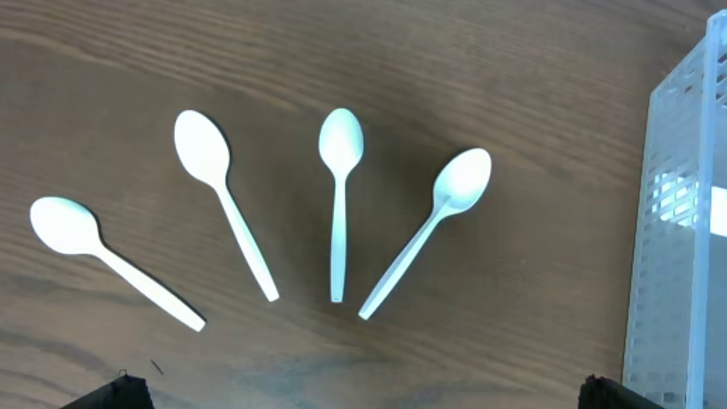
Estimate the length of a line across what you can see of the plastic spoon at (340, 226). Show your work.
Actual size ≈ 16.3 cm
Edges: (340, 109), (340, 301)
Size in the image = 301 - 109 = 192 px
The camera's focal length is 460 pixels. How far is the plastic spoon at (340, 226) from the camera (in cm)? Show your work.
Depth = focal length · actual size / size in the image = 460 · 16.3 / 192 = 39.1 cm
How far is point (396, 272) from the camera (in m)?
0.357
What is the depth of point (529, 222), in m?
0.380
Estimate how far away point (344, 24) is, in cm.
42.3
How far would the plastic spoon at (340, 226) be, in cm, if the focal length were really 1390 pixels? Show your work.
Depth = focal length · actual size / size in the image = 1390 · 16.3 / 192 = 118.0 cm
